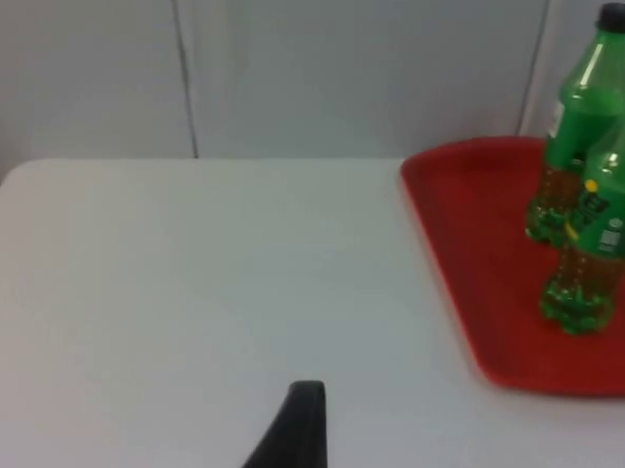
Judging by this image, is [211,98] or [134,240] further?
[211,98]

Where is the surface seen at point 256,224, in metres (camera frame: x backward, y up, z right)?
(-0.688, 0.011, -0.059)

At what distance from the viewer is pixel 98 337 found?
1.825 ft

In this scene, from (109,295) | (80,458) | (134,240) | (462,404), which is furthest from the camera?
(134,240)

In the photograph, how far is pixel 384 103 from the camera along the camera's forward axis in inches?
29.55

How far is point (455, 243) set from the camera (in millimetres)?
666

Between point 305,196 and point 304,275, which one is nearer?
point 304,275

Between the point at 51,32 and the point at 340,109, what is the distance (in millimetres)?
315

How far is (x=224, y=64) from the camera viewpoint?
2.314 feet

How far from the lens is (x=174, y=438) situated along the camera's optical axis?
48.0cm

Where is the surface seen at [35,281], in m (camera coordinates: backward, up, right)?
(-0.609, -0.045, -0.258)

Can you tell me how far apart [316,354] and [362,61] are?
0.342 metres

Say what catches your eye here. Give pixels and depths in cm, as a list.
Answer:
- tray [457, 237]: 67.4 cm

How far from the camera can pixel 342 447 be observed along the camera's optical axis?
0.476m

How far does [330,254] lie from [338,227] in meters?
0.047

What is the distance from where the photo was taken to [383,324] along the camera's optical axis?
57.6 cm

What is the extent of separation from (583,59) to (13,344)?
1.796 ft

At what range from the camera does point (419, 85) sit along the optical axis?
74.0cm
